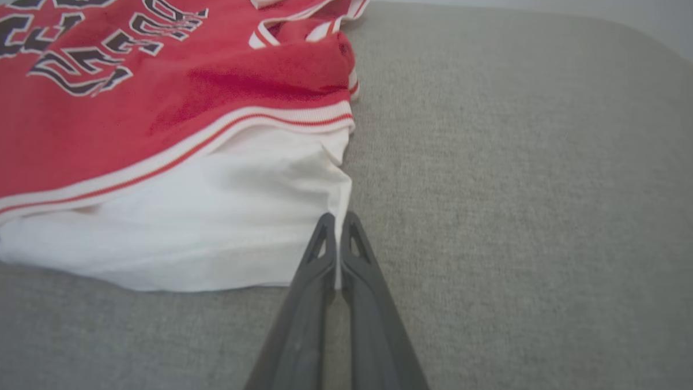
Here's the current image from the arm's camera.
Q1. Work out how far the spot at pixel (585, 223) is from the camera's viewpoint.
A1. about 12.1 cm

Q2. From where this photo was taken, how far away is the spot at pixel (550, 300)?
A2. about 10.3 cm

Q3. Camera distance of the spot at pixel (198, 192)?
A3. about 12.1 cm

